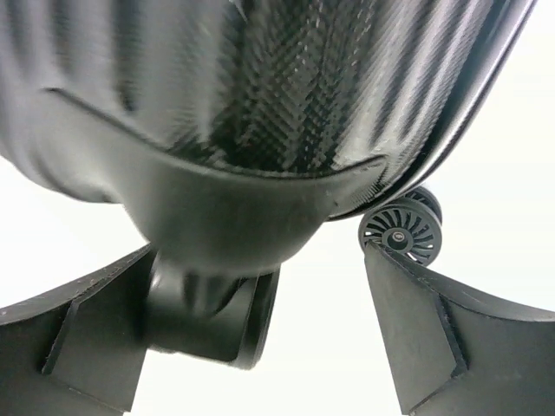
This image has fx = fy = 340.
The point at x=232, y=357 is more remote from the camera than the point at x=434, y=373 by 2.3 centimeters.
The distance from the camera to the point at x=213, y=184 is 7.2 centimeters.
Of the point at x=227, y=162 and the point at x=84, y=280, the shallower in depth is the point at x=227, y=162.
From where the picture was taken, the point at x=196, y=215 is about 7.8 centimeters away.
